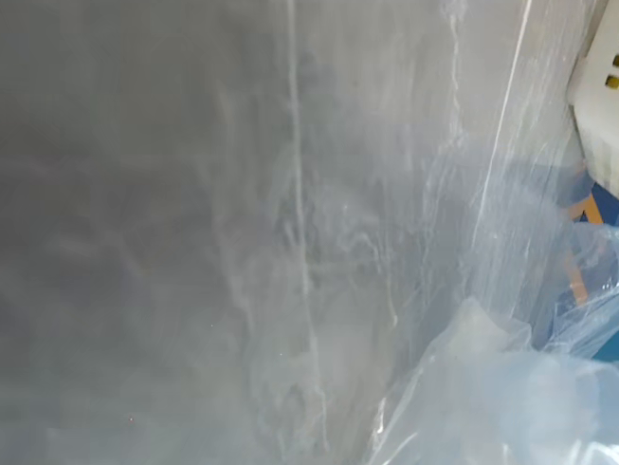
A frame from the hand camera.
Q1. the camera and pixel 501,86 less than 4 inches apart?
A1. no

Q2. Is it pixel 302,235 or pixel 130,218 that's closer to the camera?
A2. pixel 130,218

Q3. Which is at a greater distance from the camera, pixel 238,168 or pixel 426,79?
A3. pixel 426,79

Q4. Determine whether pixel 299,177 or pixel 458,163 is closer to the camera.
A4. pixel 299,177

